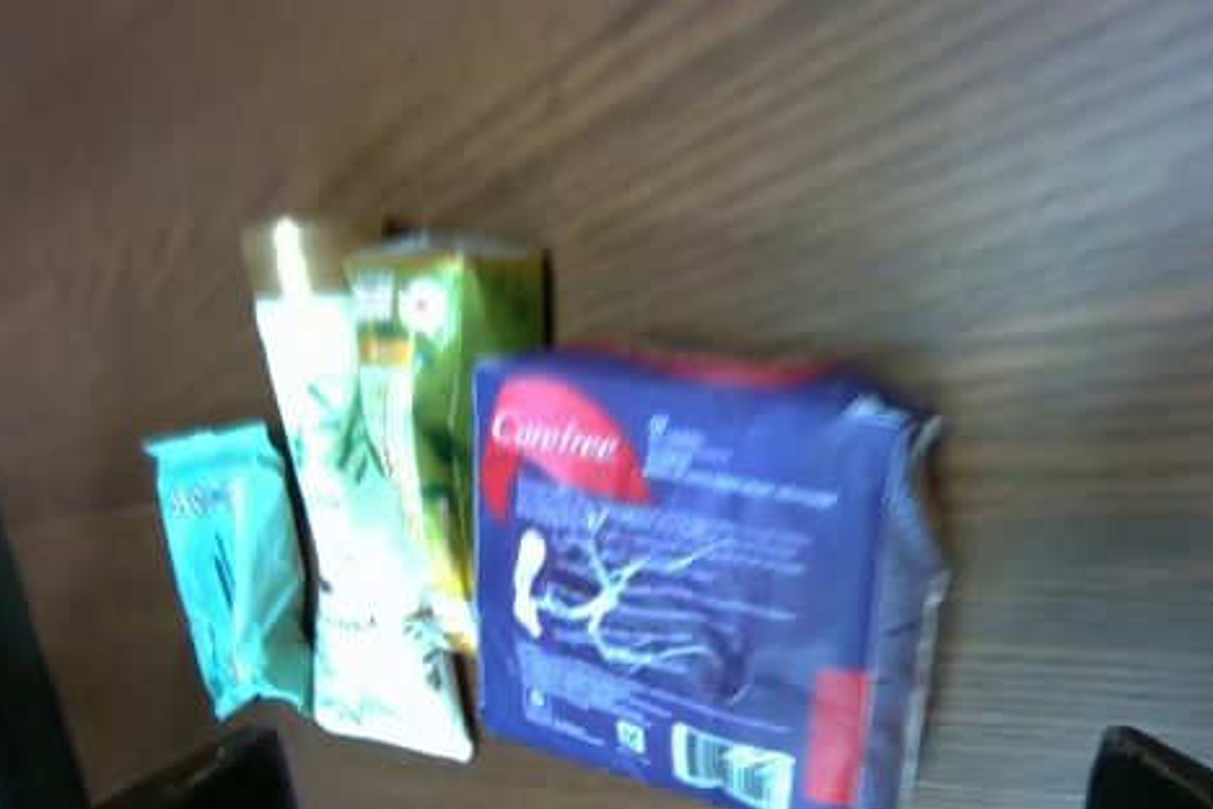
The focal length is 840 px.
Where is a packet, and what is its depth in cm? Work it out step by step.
Pixel: (221, 488)
Endpoints: (209, 432), (269, 695)
Size in pixels = √((269 − 209)² + (695 − 432)²) = 270 px
True size ≈ 11.7 cm
Depth = focal length × true size ÷ size in pixels = 840 × 11.7 ÷ 270 = 36.4 cm
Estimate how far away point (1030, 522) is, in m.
0.227
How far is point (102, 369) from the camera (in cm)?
42.7
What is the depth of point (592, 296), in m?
0.280
